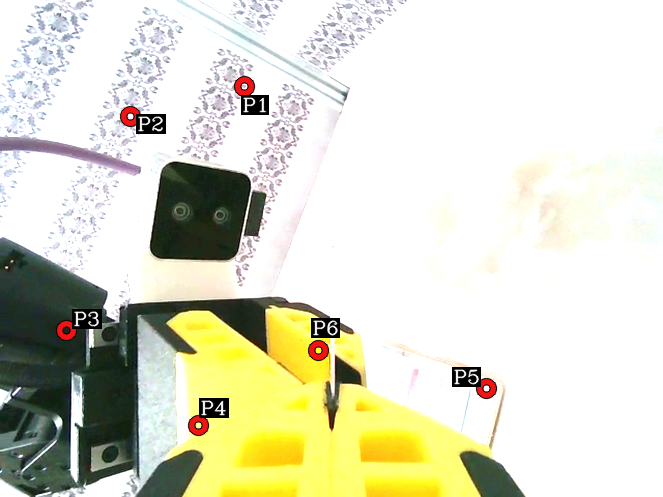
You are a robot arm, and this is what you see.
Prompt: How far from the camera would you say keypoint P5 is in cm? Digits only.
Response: 24.9

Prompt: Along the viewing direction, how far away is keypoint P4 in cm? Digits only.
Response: 11.0

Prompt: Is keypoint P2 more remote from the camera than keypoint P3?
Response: yes

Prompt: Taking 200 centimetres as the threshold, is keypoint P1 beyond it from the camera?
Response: no

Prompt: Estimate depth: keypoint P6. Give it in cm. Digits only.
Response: 14.4

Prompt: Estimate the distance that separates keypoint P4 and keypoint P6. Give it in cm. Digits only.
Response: 4.8

